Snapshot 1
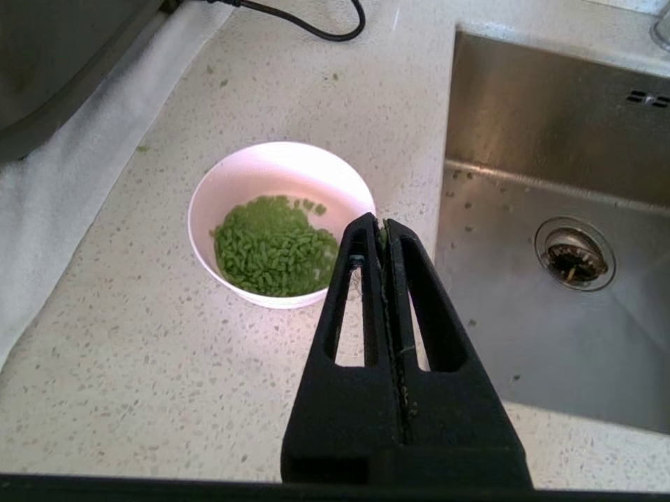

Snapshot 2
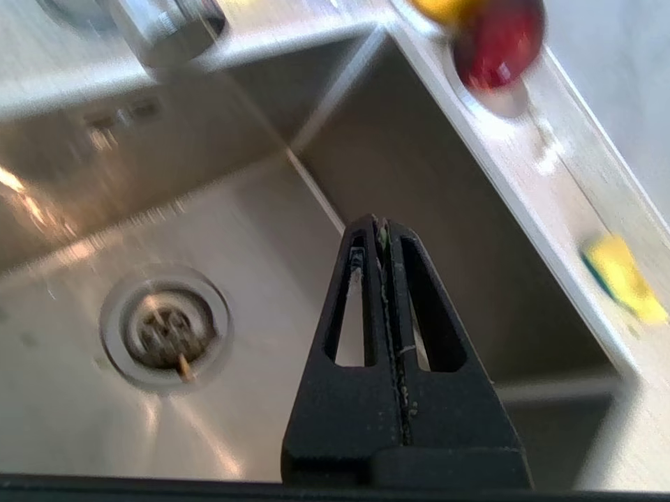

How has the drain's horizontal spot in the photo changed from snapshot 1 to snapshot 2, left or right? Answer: left
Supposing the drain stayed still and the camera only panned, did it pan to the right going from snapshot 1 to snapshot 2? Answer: yes
